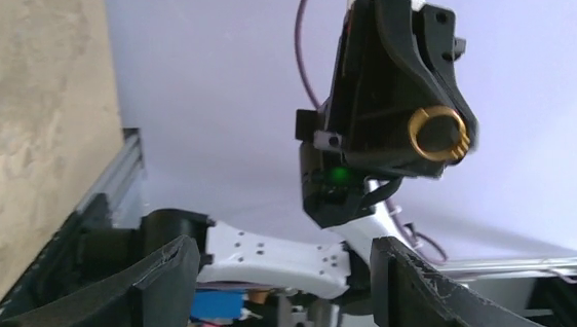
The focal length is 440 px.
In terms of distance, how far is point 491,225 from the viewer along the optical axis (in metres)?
0.887

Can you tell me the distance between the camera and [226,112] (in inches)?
30.46

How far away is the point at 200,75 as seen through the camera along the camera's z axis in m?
0.747

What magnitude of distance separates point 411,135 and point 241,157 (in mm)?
632

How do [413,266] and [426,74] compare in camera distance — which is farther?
[426,74]

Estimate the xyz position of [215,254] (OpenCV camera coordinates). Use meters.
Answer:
(-0.082, 0.102, 0.500)

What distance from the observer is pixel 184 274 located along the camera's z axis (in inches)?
5.11

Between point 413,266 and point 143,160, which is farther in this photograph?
point 143,160

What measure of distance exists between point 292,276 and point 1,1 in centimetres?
40.5

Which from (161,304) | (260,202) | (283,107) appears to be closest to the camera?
(161,304)

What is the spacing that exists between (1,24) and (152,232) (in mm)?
246

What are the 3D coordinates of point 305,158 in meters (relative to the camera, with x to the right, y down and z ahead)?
(0.016, -0.004, 0.409)

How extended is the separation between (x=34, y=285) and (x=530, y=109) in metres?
0.802

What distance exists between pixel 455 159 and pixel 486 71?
651 millimetres

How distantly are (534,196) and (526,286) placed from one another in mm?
2838

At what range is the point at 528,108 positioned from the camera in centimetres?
78.3

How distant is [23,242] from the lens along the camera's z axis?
0.427 m

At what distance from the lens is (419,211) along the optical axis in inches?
34.25

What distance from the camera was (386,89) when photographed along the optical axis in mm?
244

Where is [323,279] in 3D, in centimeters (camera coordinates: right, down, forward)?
(4.5, 14.5, 55.2)

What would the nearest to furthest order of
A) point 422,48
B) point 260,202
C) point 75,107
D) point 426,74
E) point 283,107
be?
point 426,74
point 422,48
point 75,107
point 283,107
point 260,202

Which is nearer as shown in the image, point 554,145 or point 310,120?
point 310,120

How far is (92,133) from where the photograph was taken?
601 mm
